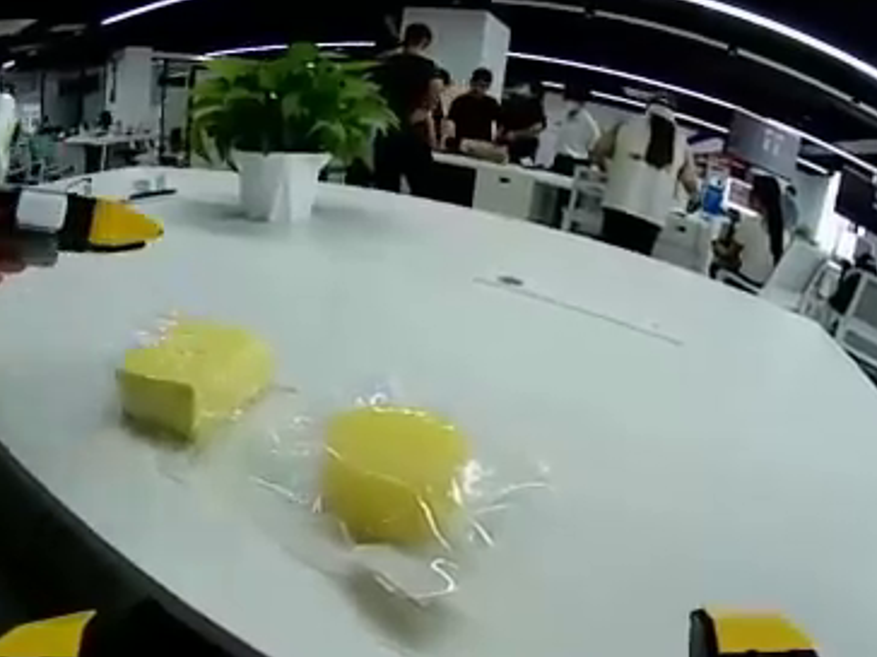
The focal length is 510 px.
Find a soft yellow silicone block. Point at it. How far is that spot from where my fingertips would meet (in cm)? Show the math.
Where the fingertips would meet: pixel (440, 604), depth: about 12.8 cm
Soft yellow silicone block: pixel (398, 460), depth: about 25.0 cm
Forward = object depth - fingertip depth = 25.0 - 12.8 = 12.2 cm
Right of the fingertips: about -1.1 cm
Down from the fingertips: about -2.4 cm
Total distance = sqrt(forward^2 + right^2 + down^2) = sqrt(12.2^2 + (-1.1)^2 + (-2.4)^2) = 12.5 cm
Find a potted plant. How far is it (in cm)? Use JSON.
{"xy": [307, 107], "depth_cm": 72.7}
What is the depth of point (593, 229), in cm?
292.3
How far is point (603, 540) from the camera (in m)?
0.267
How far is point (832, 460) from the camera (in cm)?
36.8
